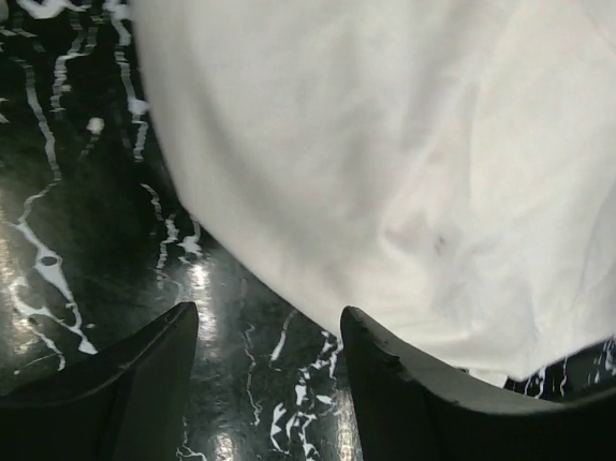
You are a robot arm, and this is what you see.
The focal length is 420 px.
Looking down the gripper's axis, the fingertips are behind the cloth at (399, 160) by 7cm.
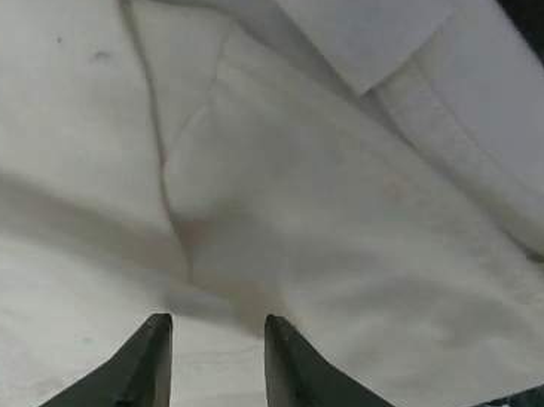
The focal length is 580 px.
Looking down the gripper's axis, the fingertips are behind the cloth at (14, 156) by 4cm.
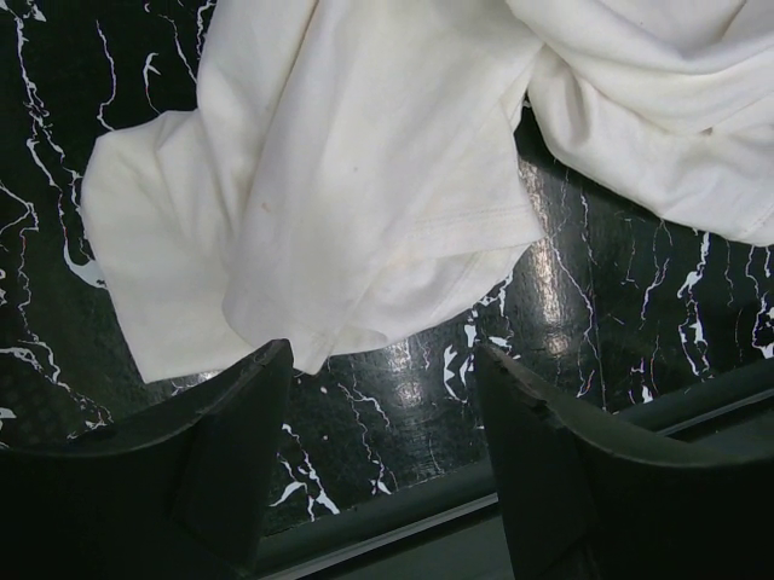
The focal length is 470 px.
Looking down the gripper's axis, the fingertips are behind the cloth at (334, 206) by 10cm.
